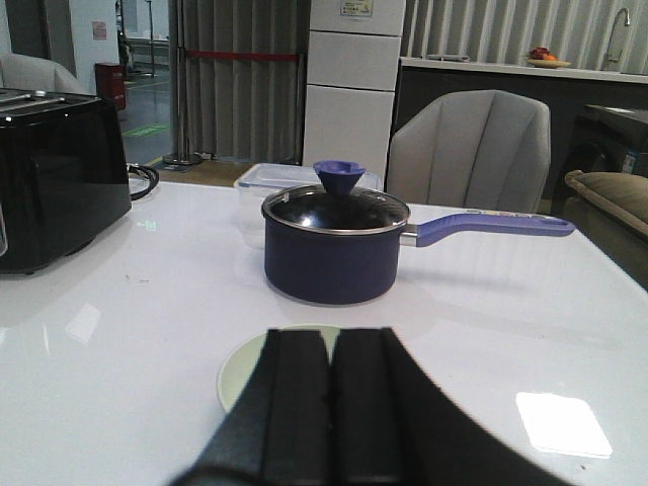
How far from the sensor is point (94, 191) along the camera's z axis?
632mm

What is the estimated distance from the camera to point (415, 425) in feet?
0.26

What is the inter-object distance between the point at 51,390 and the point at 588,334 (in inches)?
19.83

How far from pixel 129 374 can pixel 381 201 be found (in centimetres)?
32.0

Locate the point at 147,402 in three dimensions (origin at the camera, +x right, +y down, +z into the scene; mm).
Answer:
(-133, 131, 384)

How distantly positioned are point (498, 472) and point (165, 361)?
404 millimetres

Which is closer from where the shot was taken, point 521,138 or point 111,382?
point 111,382

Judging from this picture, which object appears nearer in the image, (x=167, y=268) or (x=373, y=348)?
(x=373, y=348)

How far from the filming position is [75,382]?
0.40 m

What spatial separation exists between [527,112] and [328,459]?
1507mm

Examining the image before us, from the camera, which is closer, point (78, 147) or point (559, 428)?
point (559, 428)

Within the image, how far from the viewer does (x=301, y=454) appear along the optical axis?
7.4 cm

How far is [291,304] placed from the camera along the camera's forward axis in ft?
1.76

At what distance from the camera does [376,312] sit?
532 mm

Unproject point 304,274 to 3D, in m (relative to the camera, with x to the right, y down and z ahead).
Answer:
(-0.018, 0.047, 0.532)

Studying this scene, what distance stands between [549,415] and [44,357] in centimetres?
41.9

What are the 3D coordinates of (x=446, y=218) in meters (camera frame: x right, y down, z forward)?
(0.141, -0.015, 0.560)

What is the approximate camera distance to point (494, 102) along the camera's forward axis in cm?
152.6

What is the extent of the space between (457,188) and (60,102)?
1.25 meters

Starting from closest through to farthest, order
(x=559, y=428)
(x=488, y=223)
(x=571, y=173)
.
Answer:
(x=559, y=428) < (x=488, y=223) < (x=571, y=173)

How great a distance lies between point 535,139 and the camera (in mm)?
1371

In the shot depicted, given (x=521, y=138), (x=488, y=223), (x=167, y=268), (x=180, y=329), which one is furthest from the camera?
(x=521, y=138)

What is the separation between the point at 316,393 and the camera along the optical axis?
0.292 ft
